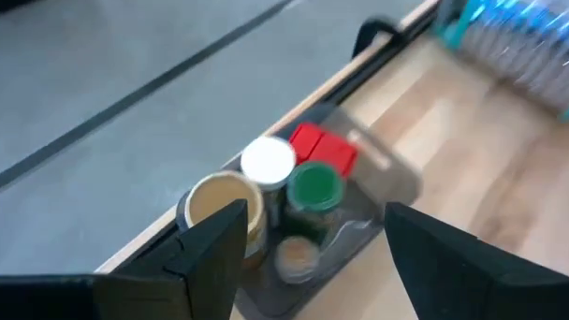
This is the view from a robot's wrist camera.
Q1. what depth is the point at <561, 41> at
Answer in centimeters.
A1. Approx. 35.9 centimeters

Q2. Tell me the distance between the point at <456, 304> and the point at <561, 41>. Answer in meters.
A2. Approx. 0.452 meters

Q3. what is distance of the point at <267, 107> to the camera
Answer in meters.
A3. Approx. 1.521 meters

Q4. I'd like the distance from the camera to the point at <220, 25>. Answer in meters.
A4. Approx. 1.845 meters

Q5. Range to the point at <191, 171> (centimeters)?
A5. Approx. 134.5 centimeters

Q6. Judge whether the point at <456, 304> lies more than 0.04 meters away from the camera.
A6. Yep

